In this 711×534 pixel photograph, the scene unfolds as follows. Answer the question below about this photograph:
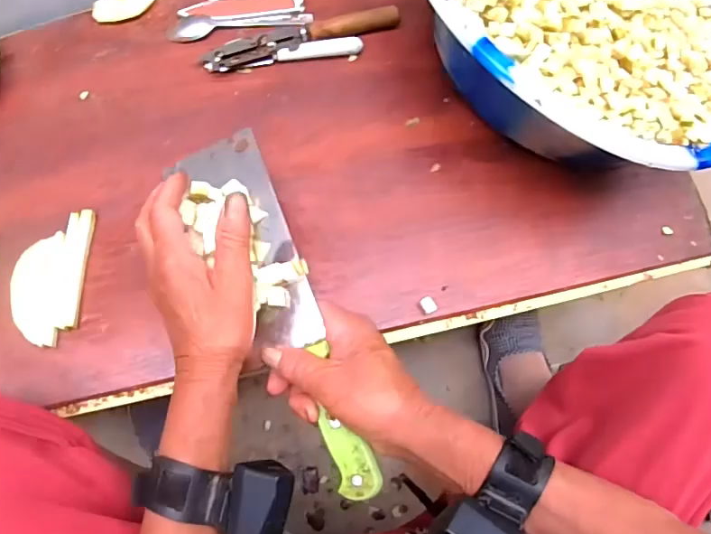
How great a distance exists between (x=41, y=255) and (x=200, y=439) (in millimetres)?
223

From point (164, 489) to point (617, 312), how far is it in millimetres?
698

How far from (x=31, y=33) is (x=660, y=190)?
68.7cm

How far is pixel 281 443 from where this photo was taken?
67.6cm

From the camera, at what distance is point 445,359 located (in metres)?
0.720

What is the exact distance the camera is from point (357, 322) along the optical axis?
1.207 ft

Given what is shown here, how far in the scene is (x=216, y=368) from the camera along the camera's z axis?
0.325 m

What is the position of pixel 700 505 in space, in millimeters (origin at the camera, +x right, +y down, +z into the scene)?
(238, 157, 301)

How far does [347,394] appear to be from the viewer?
332 mm

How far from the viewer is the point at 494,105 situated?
49.3cm

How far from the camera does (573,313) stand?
2.457 feet

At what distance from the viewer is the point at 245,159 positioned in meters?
0.415

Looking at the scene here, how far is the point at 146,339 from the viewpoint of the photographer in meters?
0.418

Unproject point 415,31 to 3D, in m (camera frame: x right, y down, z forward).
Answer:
(0.059, -0.243, 0.533)

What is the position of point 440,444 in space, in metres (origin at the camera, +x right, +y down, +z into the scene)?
(0.052, 0.107, 0.322)

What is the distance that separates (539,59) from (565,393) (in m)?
0.269

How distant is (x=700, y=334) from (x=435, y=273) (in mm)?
221
